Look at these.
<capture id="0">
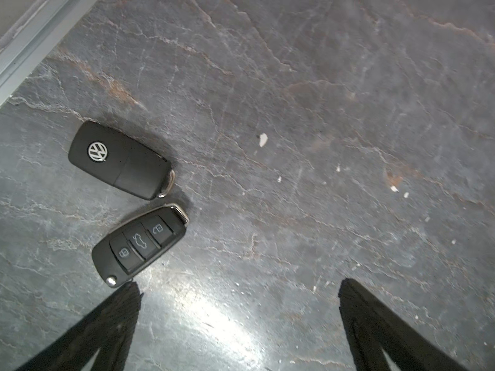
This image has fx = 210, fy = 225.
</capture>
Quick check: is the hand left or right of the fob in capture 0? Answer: right
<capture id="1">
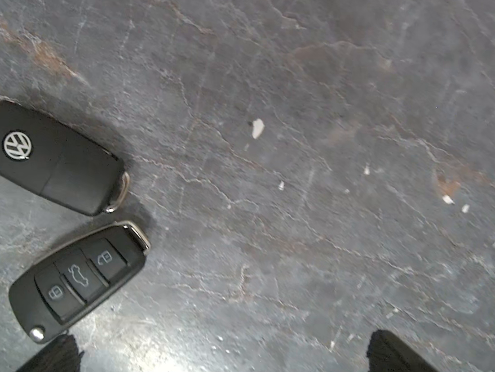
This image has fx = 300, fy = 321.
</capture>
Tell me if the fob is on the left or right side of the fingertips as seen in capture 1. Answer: left
